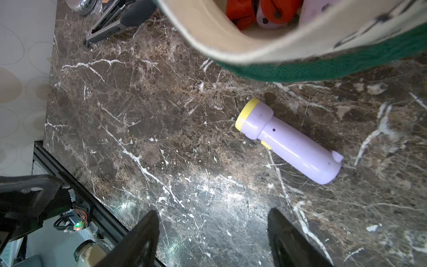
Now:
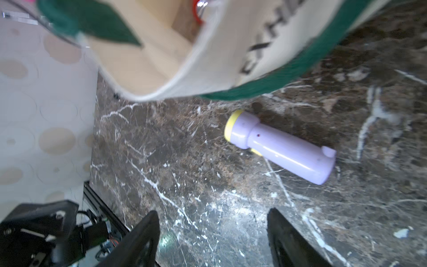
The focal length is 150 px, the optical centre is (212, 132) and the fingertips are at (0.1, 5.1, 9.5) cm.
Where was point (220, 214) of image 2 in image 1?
[212, 196]
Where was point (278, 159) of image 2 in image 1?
[290, 156]
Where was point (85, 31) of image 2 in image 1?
out of view
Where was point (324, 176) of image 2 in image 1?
[330, 179]
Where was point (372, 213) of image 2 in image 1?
[354, 210]
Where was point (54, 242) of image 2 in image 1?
[17, 219]
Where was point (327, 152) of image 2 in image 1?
[336, 157]
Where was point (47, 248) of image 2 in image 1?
[9, 226]
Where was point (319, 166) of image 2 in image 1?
[328, 169]
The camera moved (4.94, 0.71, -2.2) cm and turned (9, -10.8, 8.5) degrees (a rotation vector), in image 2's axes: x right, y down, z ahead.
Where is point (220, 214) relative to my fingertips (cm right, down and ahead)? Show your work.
In image 1: (212, 196)
Lens distortion: small
Corrected for the turn = (212, 196) rotated by (-9, 10.8, -8.5) degrees = (254, 225)
Parallax in x = 254 - 220 = 34 px
Pixels from centre = 254 - 212 = 42 px
Depth = (focal length * move right - pixels from centre * move ahead) / parallax = (150 * 4.94 - 42 * (-2.2)) / 34 = (741 - (-92.4)) / 34 = 833.4 / 34 = 24.5 cm
Right of the camera ≈ 1.4 cm
Down from the camera ≈ 12.5 cm
From the fingertips = (right, down, depth) - fingertips = (1.4, 12.5, 24.5) - (0.1, 5.1, 9.5) = (1.3, 7.4, 15.0) cm
Between the fingers? no
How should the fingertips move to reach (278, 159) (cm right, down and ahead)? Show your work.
In image 1: (290, 156)
Lens distortion: small
Corrected for the turn = (290, 156) rotated by (-9, 10.8, -8.5) degrees = (339, 170)
Parallax in x = 339 - 278 = 61 px
Pixels from centre = 339 - 212 = 127 px
Depth = (focal length * move right - pixels from centre * move ahead) / parallax = (150 * 4.94 - 127 * (-2.2)) / 61 = (741 - (-279.4)) / 61 = 1020.4 / 61 = 16.7 cm
Right of the camera ≈ 7.4 cm
Down from the camera ≈ 2.8 cm
From the fingertips = (right, down, depth) - fingertips = (7.4, 2.8, 16.7) - (0.1, 5.1, 9.5) = (7.3, -2.3, 7.2) cm
Between the fingers? no
